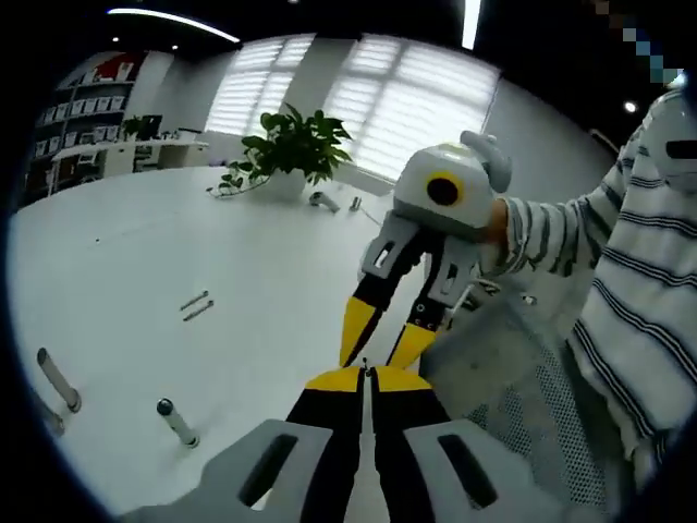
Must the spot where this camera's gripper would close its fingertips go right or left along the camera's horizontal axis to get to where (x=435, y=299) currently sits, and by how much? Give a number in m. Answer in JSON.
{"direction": "right", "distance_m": 0.046}

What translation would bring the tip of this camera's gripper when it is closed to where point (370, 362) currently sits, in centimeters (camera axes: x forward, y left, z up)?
(16.0, -0.6, -6.3)

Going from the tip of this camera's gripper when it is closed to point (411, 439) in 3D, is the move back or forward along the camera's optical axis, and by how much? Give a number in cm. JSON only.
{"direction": "back", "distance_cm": 6.4}

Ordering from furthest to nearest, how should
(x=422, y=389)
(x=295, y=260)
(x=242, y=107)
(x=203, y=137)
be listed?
(x=203, y=137), (x=242, y=107), (x=295, y=260), (x=422, y=389)

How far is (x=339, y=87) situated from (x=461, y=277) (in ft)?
9.511

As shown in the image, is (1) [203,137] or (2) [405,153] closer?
(2) [405,153]

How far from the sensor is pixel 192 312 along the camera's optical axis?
0.738 feet

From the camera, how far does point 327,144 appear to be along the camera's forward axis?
70.8cm

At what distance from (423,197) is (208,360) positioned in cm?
25.1

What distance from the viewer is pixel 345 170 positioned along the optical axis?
92.15 inches

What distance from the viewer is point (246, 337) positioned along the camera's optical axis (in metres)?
0.236

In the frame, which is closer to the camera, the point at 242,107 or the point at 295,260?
the point at 295,260

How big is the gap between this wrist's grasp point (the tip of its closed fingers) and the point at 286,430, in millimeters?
68

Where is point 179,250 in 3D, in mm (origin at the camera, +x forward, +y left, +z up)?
(311, 326, 29)

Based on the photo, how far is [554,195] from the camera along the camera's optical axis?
1704 mm

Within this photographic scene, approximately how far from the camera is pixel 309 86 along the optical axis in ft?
7.144

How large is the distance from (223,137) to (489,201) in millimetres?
3922

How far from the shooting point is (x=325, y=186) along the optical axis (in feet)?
4.492

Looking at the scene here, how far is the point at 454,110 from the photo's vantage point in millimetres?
1911

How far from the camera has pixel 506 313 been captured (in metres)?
0.253

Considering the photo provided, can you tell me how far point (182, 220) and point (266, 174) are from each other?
0.351 metres

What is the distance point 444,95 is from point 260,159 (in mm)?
2267

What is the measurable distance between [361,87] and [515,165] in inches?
74.28

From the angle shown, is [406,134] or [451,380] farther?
[406,134]

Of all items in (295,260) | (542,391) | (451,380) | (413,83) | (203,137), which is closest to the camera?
(542,391)

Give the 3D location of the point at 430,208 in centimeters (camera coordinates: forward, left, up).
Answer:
(16.2, -5.0, 4.2)

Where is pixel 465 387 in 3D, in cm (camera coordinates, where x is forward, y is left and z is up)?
(23.7, -12.6, -15.0)
